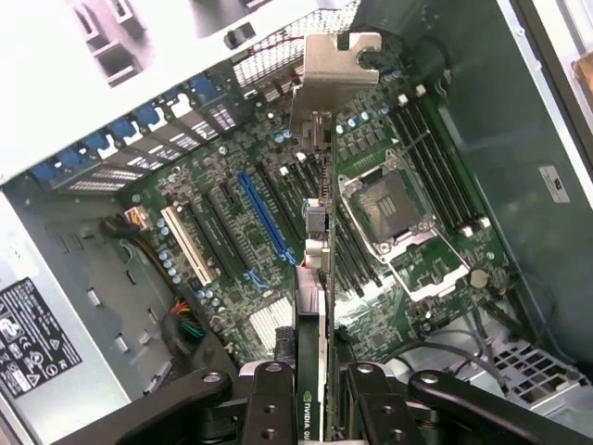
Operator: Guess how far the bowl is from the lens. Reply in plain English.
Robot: I don't see any bowl in this image.
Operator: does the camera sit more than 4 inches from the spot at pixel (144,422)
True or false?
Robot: false
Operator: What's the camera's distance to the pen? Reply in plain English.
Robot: I'd need a view that shows the pen, and this one doesn't.
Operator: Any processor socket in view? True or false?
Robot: true
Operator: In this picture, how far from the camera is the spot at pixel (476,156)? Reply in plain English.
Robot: The spot at pixel (476,156) sits about 13.7 inches away.
